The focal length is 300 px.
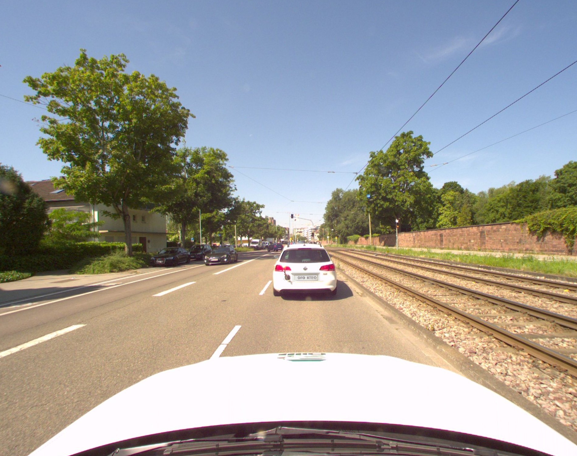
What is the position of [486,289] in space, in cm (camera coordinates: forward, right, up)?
(847, 582, -178)

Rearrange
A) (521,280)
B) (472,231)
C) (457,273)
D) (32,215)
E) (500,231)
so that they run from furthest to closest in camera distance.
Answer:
(472,231), (500,231), (32,215), (457,273), (521,280)

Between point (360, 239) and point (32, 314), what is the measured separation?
68732 mm

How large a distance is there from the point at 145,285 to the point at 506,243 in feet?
74.0

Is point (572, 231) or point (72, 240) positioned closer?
point (572, 231)

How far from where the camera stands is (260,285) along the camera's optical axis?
1025 cm

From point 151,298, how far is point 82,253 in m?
18.4

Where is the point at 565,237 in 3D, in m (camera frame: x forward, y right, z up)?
(15.45, 14.89, -0.52)

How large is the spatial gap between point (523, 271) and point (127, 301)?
13462 mm

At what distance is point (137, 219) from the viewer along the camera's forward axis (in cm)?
3740

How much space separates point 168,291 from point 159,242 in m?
35.3

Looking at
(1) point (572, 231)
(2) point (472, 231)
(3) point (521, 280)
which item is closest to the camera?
(3) point (521, 280)

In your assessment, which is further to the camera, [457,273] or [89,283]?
[89,283]

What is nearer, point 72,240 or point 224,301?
point 224,301

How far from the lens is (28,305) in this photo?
344 inches

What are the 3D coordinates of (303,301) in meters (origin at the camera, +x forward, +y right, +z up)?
(7.37, 0.39, -1.82)

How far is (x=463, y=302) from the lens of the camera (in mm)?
6886

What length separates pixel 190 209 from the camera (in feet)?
107

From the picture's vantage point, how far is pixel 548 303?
6.42m

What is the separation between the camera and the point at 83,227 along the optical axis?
2327 cm

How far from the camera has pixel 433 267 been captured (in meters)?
15.1

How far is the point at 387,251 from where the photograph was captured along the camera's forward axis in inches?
1152

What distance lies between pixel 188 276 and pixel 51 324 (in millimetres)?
7828
